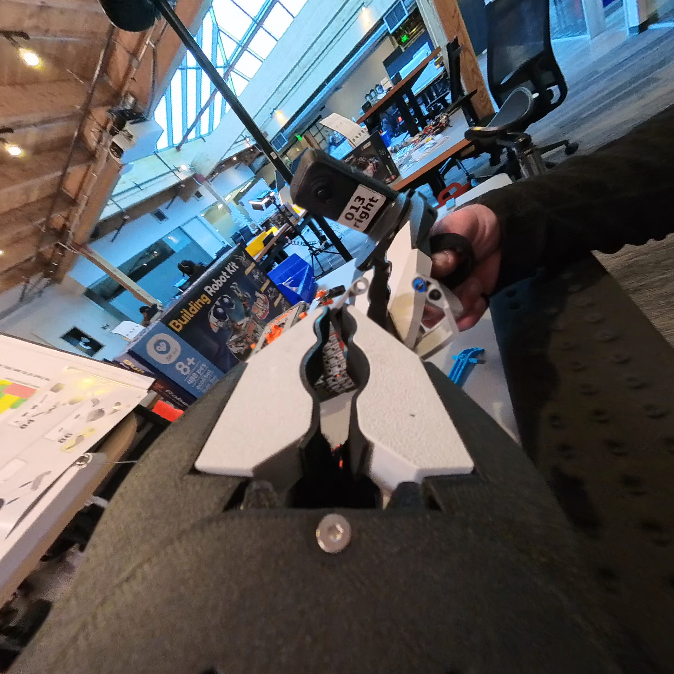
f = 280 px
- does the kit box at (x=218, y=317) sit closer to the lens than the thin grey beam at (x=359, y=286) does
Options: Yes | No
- No
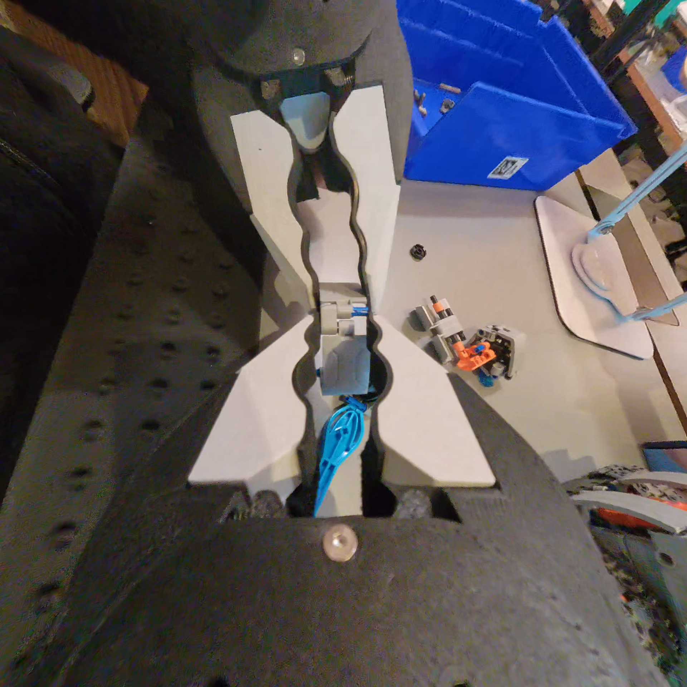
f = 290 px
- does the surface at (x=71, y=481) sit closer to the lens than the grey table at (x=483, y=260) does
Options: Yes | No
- Yes
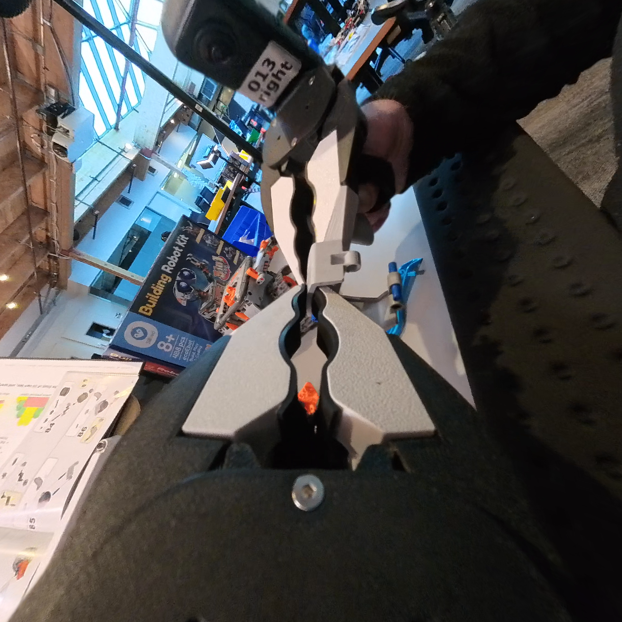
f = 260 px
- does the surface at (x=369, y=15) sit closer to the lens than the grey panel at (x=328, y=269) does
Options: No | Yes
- No
